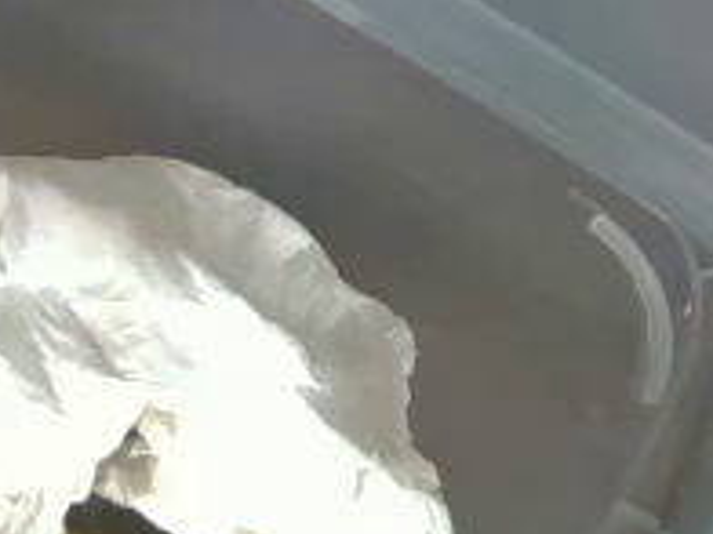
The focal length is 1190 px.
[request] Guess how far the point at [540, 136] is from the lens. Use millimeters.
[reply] 247
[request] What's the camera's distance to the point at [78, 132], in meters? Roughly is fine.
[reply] 0.23
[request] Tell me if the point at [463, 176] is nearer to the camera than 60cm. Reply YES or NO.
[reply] YES
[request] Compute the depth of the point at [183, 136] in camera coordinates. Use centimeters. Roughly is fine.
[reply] 23
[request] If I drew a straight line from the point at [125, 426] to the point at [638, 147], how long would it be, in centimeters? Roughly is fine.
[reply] 13
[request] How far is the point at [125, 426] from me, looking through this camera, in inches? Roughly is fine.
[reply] 7
